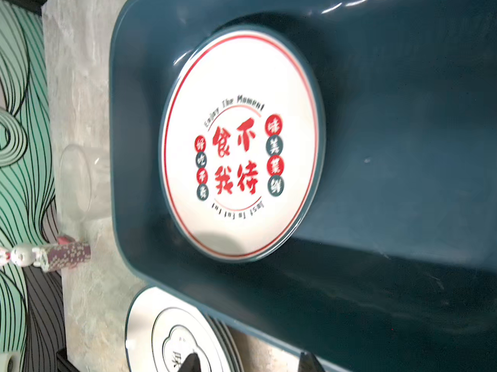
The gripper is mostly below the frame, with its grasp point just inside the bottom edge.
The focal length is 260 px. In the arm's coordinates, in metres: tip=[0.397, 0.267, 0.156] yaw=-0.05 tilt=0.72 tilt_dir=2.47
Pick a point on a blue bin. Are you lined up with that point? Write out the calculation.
Blue bin: at (436, 276)
Going straight down, the gripper lands at: (348, 275)
Gap right in the picture ≈ 0.058 m
Gap up in the picture ≈ 0.007 m
Picture right, in the arm's axes = (cos(yaw), sin(yaw)) = (cos(-0.05), sin(-0.05)) = (0.999, -0.050)
Picture up, in the arm's axes = (-sin(yaw), cos(yaw)) = (0.050, 0.999)
Move = gap right · picture right + gap up · picture up = 0.058 · (0.999, -0.050) + 0.007 · (0.050, 0.999) = (0.058, 0.004) m
Goal = tip + move = (0.397, 0.267) + (0.058, 0.004) = (0.455, 0.271) m
Length of the move = √(0.058² + 0.004²) = 0.058 m
Lined up (within 0.02 m)? 0.058 ≥ 0.02, so no
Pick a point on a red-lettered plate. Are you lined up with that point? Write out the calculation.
Red-lettered plate: at (242, 152)
Going straight down, the gripper lands at: (348, 275)
Gap right in the picture ≈ -0.092 m
Gap up in the picture ≈ 0.098 m
Picture right, in the arm's axes = (cos(yaw), sin(yaw)) = (cos(-0.05), sin(-0.05)) = (0.999, -0.050)
Picture up, in the arm's axes = (-sin(yaw), cos(yaw)) = (0.050, 0.999)
Move = gap right · picture right + gap up · picture up = -0.092 · (0.999, -0.050) + 0.098 · (0.050, 0.999) = (-0.087, 0.103) m
Goal = tip + move = (0.397, 0.267) + (-0.087, 0.103) = (0.310, 0.370) m
Length of the move = √((-0.087)² + 0.103²) = 0.135 m
Lined up (within 0.02 m)? 0.135 ≥ 0.02, so no
